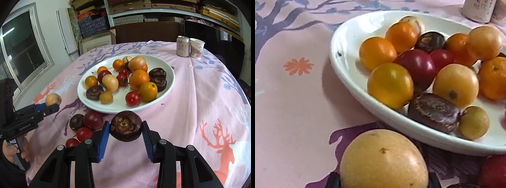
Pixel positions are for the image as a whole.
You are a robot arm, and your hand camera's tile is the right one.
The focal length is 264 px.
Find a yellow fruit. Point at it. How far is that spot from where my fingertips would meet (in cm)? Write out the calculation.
Where the fingertips would meet: at (381, 183), depth ≈ 13.1 cm
Yellow fruit: at (383, 174), depth ≈ 10.0 cm
Ahead = object depth − fingertip depth = 10.0 − 13.1 = -3.1 cm
Right of the fingertips ≈ 0.1 cm
Down from the fingertips ≈ -1.2 cm
Distance = √(ahead² + right² + down²) = √((-3.1)² + 0.1² + (-1.2)²) = 3.3 cm
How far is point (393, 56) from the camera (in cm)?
25.6
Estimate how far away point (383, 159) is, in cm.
10.2
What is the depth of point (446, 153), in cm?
21.8
